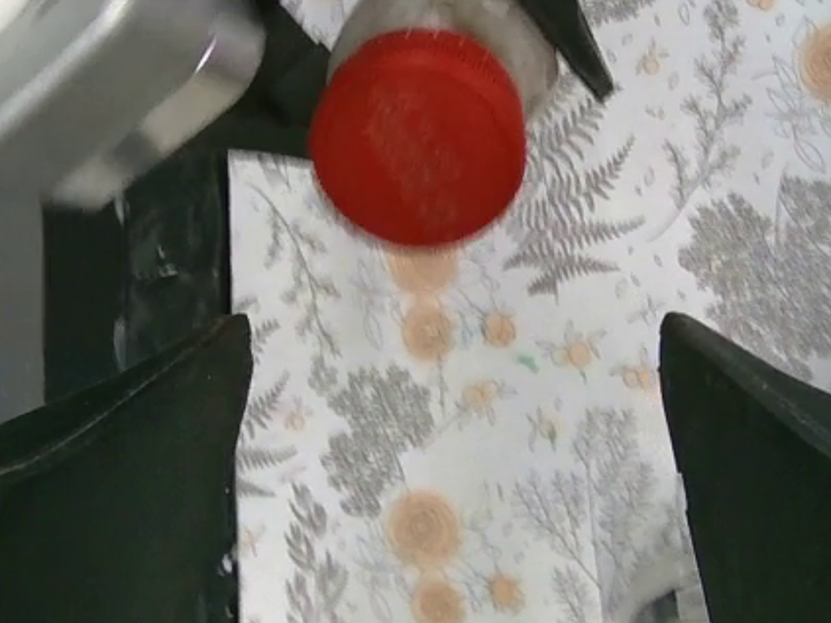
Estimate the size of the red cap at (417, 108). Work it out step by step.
Physical size ≈ 3.8 cm
Edges: (417, 30), (417, 246)
Apparent size = 246 - 30 = 216 px
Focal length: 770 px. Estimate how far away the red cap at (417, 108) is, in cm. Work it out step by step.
Distance from the camera = focal length × physical size / apparent size = 770 × 3.8 / 216 = 13.5 cm
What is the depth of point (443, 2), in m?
0.186
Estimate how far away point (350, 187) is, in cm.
13.6
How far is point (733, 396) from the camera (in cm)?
10.8
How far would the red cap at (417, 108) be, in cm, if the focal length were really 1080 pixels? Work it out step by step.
Distance from the camera = focal length × physical size / apparent size = 1080 × 3.8 / 216 = 19.0 cm
